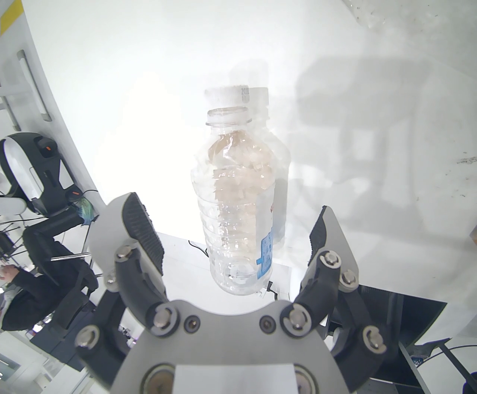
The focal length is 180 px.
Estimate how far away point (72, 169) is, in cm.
141.4
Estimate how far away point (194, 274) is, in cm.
154.4
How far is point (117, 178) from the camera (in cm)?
25.9
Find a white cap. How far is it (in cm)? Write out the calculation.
Pixel: (226, 96)
Edge pixels: (206, 99), (249, 95)
Size in the image = sqrt((249 - 206)^2 + (99 - 95)^2) = 43 px
True size: about 3.6 cm
Depth = focal length * true size / size in the image = 180 * 3.6 / 43 = 15.1 cm
